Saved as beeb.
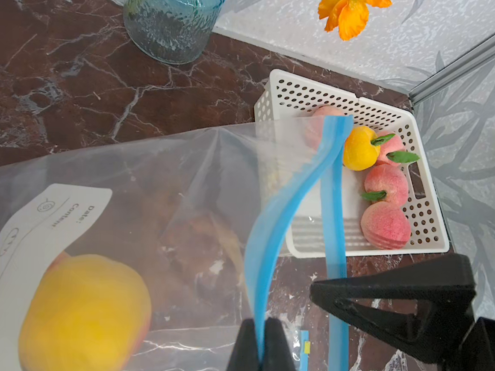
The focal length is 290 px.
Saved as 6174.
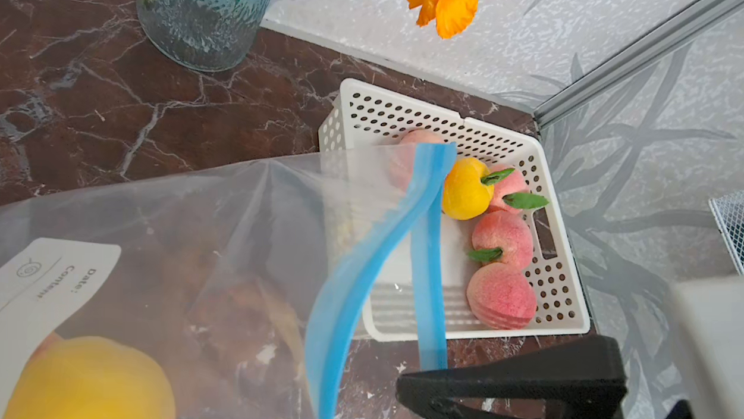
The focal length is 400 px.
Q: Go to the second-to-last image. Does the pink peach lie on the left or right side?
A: Right.
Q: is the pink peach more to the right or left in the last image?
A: Right.
